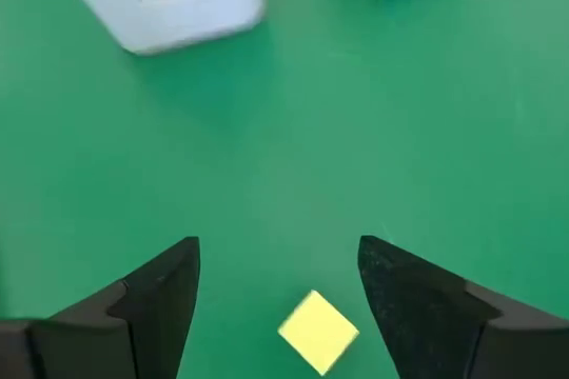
The Euclidean distance from the gripper fingertips to the small yellow-green block is 3 inches.
